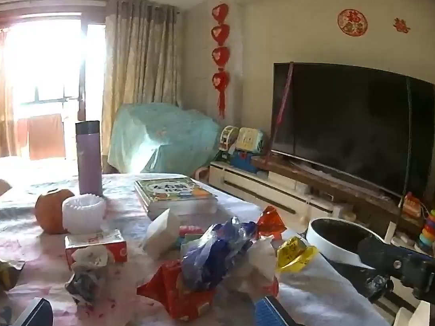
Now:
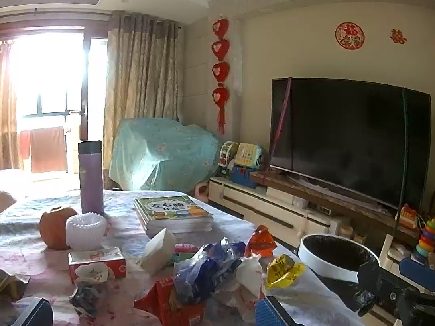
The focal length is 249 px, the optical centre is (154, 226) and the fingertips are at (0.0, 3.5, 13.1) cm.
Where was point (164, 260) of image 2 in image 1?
[169, 243]
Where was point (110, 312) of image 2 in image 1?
[110, 300]
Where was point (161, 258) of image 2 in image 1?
[165, 241]
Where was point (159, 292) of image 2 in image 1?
[165, 276]
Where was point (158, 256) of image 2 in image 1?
[162, 238]
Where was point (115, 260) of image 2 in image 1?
[115, 243]
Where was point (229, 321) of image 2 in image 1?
[241, 308]
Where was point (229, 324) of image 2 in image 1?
[241, 311]
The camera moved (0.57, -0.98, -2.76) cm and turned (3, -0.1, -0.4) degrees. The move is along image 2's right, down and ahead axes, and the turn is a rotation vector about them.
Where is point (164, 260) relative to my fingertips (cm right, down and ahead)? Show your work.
In image 1: (169, 243)
Lens distortion: small
Without the rotation = (169, 243) rotated by (-3, 0.1, 0.4) degrees = (169, 256)
Disparity in x = 169 - 164 = 5 px, too small to triangulate
Depth ≈ 38.5 cm
Right of the camera = (x - centre x) * depth / focal length = (164 - 154) * 38.5 / 249 = 1.5 cm
Down from the camera = (y - centre y) * depth / focal length = (260 - 226) * 38.5 / 249 = 5.3 cm
From the fingertips = (right, down, depth) - fingertips = (1.5, 5.3, 38.5) - (0.0, 3.5, 13.1) = (1.5, 1.8, 25.4) cm
Would the fingertips close on that exact spot? no
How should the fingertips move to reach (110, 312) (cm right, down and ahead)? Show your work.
In image 1: (110, 300)
Lens distortion: small
Without the rotation = (110, 300) rotated by (-3, 0.1, 0.4) degrees = (109, 314)
Disparity in y = 314 - 312 = 2 px, too small to triangulate
Depth ≈ 30.3 cm
Right of the camera ≈ -5.7 cm
Down from the camera ≈ 11.1 cm
From the fingertips = (right, down, depth) - fingertips = (-5.7, 11.1, 30.3) - (0.0, 3.5, 13.1) = (-5.7, 7.6, 17.2) cm
Would the fingertips close on that exact spot? no
